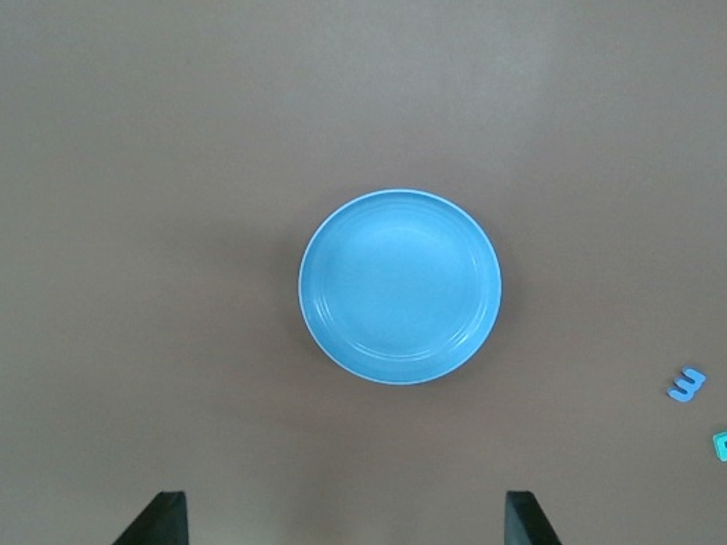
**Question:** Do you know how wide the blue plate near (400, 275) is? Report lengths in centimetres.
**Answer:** Around 19.6 cm

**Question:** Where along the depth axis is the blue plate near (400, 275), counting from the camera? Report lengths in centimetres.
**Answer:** Around 54.2 cm

